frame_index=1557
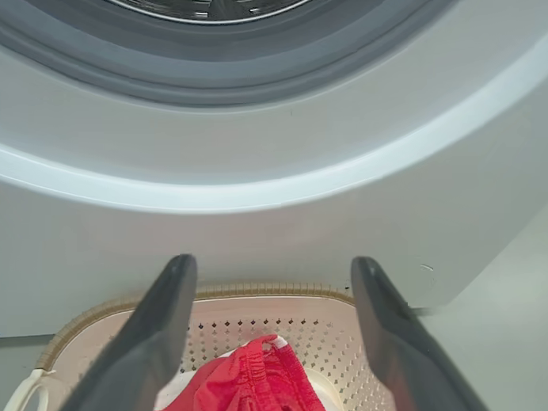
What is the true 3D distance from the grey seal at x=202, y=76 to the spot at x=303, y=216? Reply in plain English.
The distance of the grey seal at x=202, y=76 from the spot at x=303, y=216 is about 125 millimeters.
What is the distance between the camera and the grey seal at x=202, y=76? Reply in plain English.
The camera sees the grey seal at x=202, y=76 at a depth of 220 millimeters.
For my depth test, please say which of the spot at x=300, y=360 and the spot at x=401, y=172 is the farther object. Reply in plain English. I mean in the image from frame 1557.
Between the spot at x=300, y=360 and the spot at x=401, y=172, the one lying at greater depth is the spot at x=300, y=360.
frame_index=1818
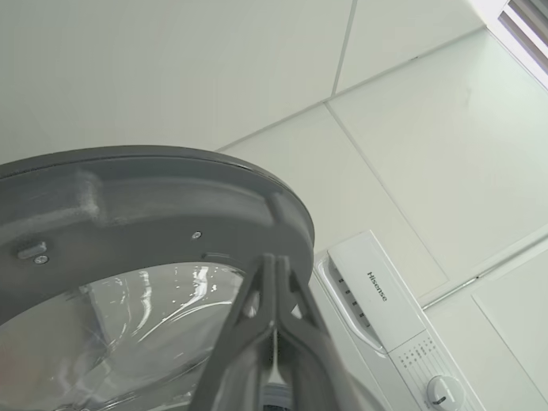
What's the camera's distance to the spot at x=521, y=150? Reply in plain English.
The depth of the spot at x=521, y=150 is 1088 millimeters.
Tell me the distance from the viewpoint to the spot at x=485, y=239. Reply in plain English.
The spot at x=485, y=239 sits 1033 millimeters from the camera.
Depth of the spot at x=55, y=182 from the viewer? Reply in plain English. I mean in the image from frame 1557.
The spot at x=55, y=182 lies at roughly 251 millimeters from the camera.
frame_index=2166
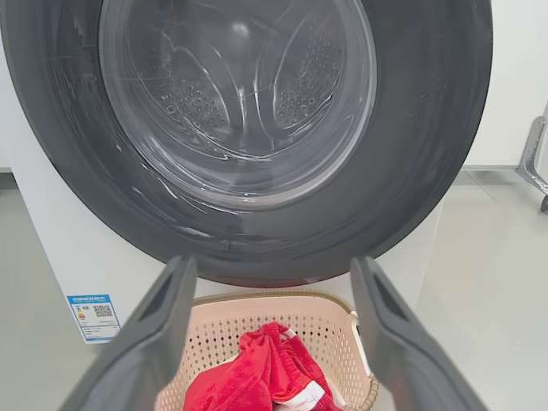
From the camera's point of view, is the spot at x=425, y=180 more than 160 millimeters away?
Yes
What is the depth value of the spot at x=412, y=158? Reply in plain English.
Along the camera's viewing axis, the spot at x=412, y=158 is 367 millimeters out.
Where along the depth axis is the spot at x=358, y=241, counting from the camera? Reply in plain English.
The spot at x=358, y=241 is at a depth of 421 millimeters.
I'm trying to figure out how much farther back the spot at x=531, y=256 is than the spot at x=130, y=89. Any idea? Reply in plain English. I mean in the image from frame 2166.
The spot at x=531, y=256 is more remote from the camera than the spot at x=130, y=89 by 419 millimeters.
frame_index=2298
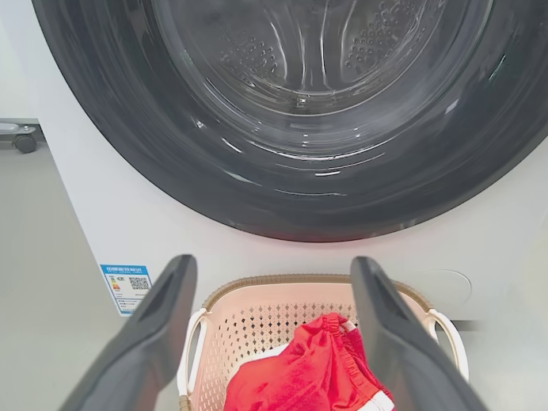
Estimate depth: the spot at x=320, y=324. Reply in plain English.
The spot at x=320, y=324 appears at a camera distance of 451 millimeters.
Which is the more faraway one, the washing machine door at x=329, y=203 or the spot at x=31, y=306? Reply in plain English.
When the washing machine door at x=329, y=203 and the spot at x=31, y=306 are compared by camera distance, the farther is the spot at x=31, y=306.
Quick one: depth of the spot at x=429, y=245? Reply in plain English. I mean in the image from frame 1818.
The range from the camera to the spot at x=429, y=245 is 1043 millimeters.
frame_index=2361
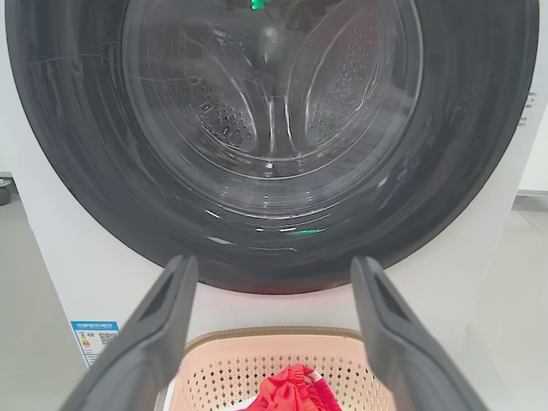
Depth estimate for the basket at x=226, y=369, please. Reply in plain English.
The basket at x=226, y=369 appears at a camera distance of 526 millimeters.
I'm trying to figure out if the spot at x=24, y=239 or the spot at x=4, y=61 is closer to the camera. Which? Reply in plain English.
Depth-wise, of the spot at x=24, y=239 and the spot at x=4, y=61, the nearer is the spot at x=4, y=61.
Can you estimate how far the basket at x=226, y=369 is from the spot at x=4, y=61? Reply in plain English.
The segment joining the spot at x=4, y=61 and the basket at x=226, y=369 has a length of 436 millimeters.
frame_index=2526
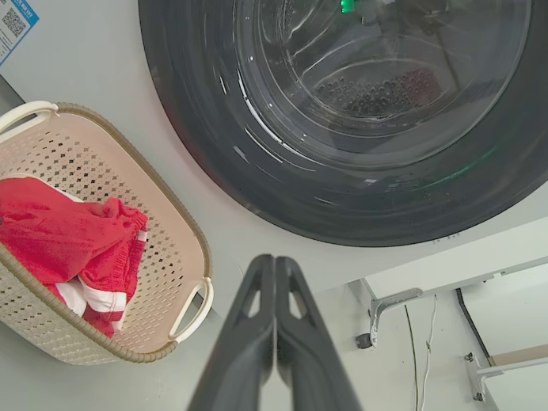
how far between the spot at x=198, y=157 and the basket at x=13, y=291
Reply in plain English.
The distance of the spot at x=198, y=157 from the basket at x=13, y=291 is about 226 millimeters.
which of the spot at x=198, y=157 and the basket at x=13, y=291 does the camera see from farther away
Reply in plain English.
Of the spot at x=198, y=157 and the basket at x=13, y=291, the more distant from the viewpoint is the spot at x=198, y=157.
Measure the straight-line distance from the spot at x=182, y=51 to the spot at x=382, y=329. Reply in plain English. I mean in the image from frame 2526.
The 3D distance between the spot at x=182, y=51 and the spot at x=382, y=329 comes to 1326 millimeters.
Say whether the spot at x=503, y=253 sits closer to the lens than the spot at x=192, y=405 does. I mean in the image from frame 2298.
No
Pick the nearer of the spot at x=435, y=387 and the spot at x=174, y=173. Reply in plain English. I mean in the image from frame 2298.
Of the spot at x=174, y=173 and the spot at x=435, y=387, the one nearer the lens is the spot at x=435, y=387.
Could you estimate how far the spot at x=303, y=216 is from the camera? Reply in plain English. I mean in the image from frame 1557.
The spot at x=303, y=216 is at a depth of 292 millimeters.
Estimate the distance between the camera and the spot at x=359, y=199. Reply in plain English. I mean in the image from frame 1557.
The spot at x=359, y=199 is at a depth of 284 millimeters.
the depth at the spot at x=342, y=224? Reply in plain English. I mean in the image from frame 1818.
Seen from the camera, the spot at x=342, y=224 lies at a depth of 1073 millimeters.
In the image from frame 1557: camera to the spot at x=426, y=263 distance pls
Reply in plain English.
The camera sees the spot at x=426, y=263 at a depth of 372 millimeters.
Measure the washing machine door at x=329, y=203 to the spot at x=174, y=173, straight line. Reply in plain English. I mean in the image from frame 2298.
The distance of the washing machine door at x=329, y=203 from the spot at x=174, y=173 is about 163 millimeters.
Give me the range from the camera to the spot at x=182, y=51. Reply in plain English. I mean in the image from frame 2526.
The spot at x=182, y=51 lies at roughly 407 millimeters from the camera.
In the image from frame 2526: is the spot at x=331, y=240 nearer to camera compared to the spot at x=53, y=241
No
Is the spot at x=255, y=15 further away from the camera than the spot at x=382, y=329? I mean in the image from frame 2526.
No
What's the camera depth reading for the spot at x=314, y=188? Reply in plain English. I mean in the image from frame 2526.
The distance between the camera and the spot at x=314, y=188 comes out to 453 millimeters.
